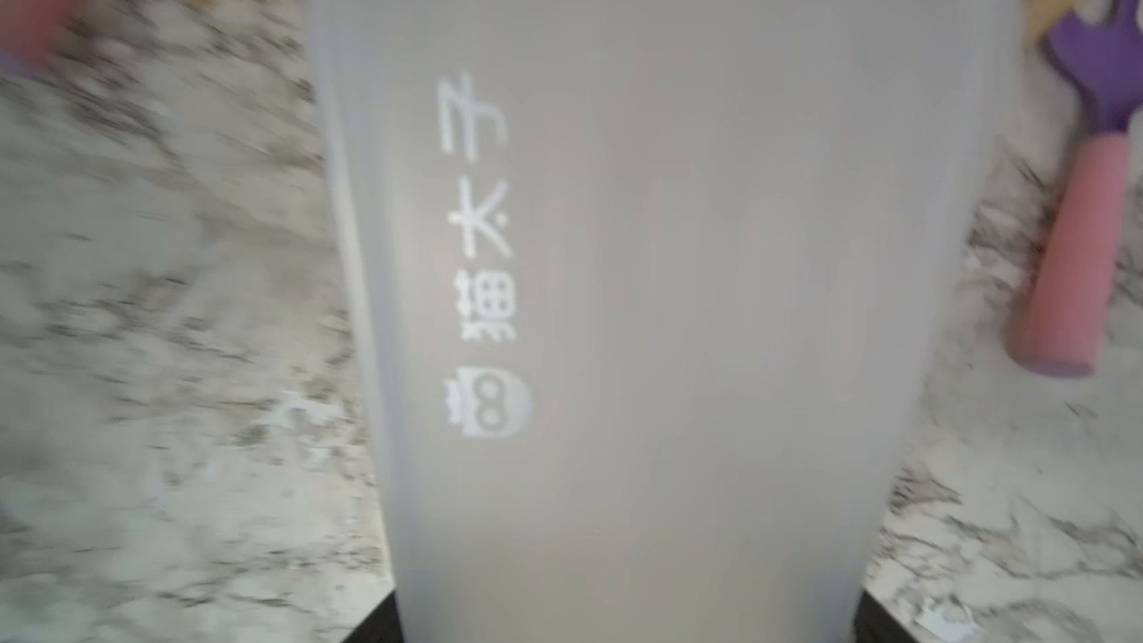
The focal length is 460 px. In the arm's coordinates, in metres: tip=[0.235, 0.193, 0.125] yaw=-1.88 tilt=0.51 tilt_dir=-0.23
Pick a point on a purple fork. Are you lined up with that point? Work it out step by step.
Purple fork: at (1131, 72)
Spot straight below the gripper: (634, 467)
Error right in the image: about 0.230 m
Error up in the image: about 0.175 m
Image right, in the arm's axes = (cos(yaw), sin(yaw)) = (cos(-1.88), sin(-1.88)) = (-0.304, -0.953)
Image up, in the arm's axes = (-sin(yaw), cos(yaw)) = (0.953, -0.304)
Move = error right * image right + error up * image up = 0.230 * (-0.304, -0.953) + 0.175 * (0.953, -0.304) = (0.097, -0.272) m
Target = tip + move = (0.235, 0.193) + (0.097, -0.272) = (0.332, -0.079) m
Length of the move = sqrt(0.097^2 + (-0.272)^2) = 0.289 m
Lined up (within 0.02 m)? 0.289 >= 0.02, so no
